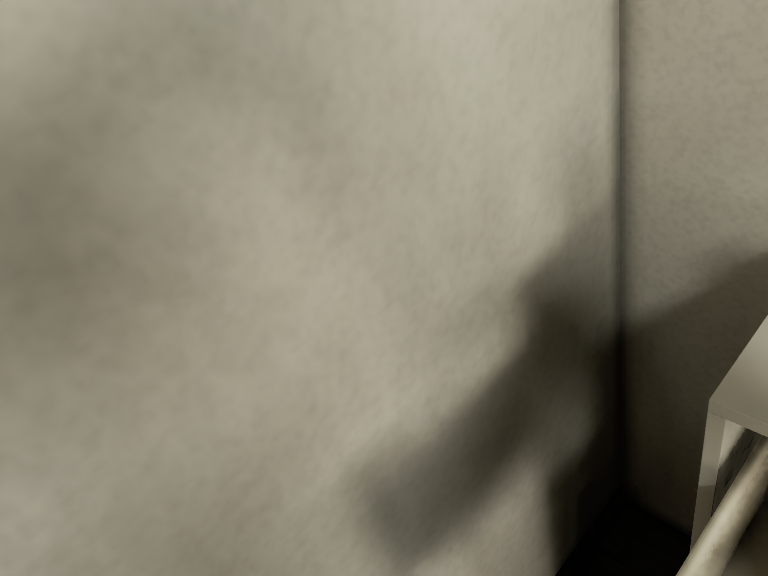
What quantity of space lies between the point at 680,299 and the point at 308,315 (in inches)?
26.93

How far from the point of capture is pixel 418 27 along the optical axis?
0.594 meters

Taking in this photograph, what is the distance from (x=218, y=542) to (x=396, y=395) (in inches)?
9.61

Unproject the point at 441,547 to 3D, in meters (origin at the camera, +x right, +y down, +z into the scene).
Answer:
(0.083, 0.375, 0.958)

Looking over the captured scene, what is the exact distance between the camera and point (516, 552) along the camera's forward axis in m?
1.171

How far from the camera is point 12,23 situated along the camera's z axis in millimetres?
372

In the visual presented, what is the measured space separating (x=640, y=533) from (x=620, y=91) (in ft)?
3.275

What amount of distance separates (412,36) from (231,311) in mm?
291

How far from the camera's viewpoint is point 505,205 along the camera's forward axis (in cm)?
78.8

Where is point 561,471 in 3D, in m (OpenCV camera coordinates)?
(0.321, 0.332, 1.199)

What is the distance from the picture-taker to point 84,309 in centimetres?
45.7

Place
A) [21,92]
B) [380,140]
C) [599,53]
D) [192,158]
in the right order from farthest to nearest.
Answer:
[599,53]
[380,140]
[192,158]
[21,92]

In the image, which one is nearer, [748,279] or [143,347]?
[143,347]

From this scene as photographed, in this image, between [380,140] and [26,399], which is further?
[380,140]

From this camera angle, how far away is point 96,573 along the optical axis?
0.537 meters

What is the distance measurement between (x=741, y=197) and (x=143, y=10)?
30.05 inches

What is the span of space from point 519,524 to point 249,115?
89.9cm

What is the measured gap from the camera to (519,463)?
1.057m

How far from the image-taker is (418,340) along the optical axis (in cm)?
75.1

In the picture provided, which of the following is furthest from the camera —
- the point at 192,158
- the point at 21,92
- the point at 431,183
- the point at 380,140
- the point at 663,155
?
the point at 663,155

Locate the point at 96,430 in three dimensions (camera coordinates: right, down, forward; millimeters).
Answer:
(-214, 106, 494)

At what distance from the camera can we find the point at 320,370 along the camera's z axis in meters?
0.649
